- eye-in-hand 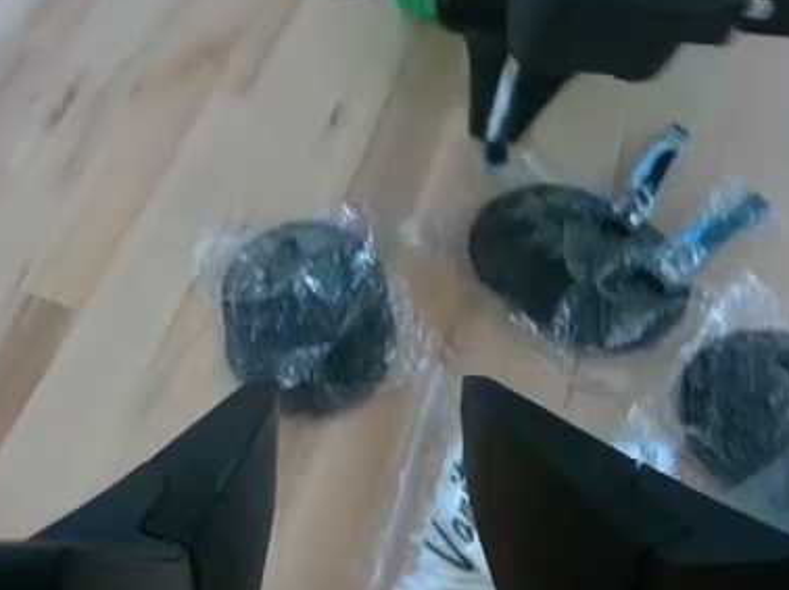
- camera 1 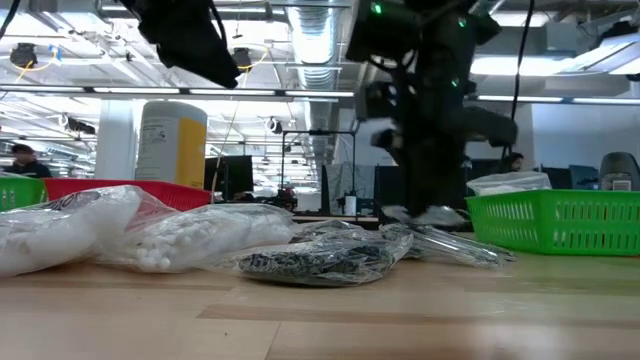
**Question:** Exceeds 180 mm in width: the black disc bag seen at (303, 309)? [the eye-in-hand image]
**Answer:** Nope

